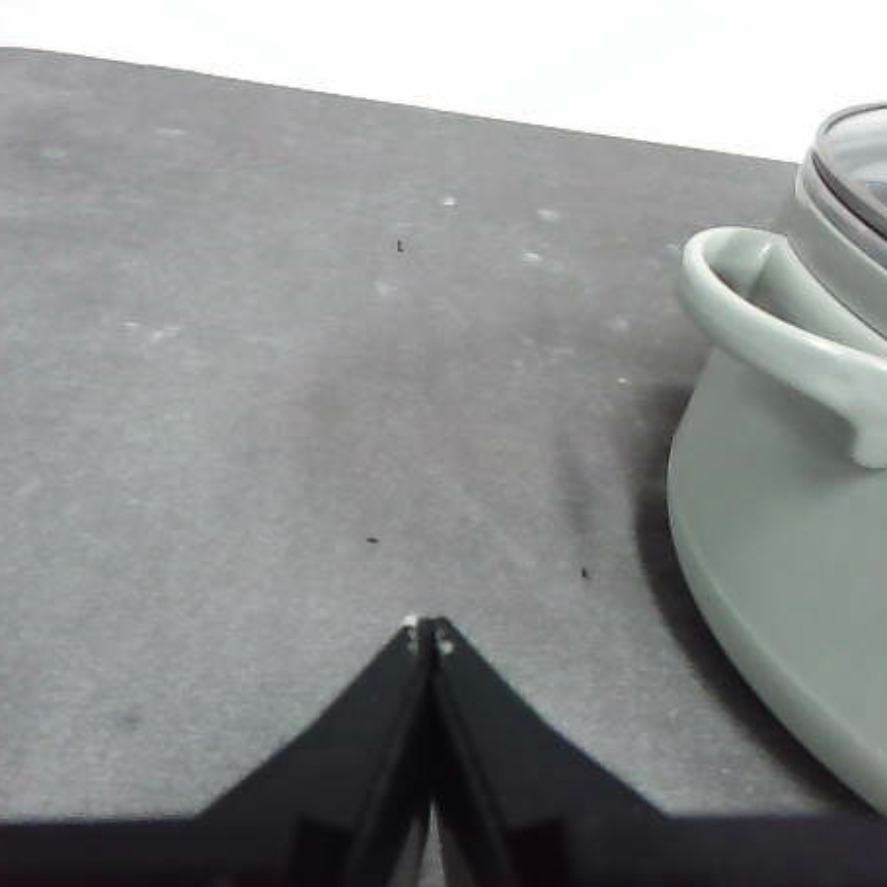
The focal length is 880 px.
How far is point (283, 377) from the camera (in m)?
0.365
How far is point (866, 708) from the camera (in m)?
0.203
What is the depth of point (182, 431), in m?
0.326
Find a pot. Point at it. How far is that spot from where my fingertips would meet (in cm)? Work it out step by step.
Where the fingertips would meet: pixel (427, 648), depth ≈ 13.3 cm
Pot: pixel (852, 459), depth ≈ 19.3 cm
Ahead = object depth - fingertip depth = 19.3 - 13.3 = 6.0 cm
Right of the fingertips ≈ 9.2 cm
Down from the fingertips ≈ -2.9 cm
Distance = √(ahead² + right² + down²) = √(6.0² + 9.2² + (-2.9)²) = 11.4 cm
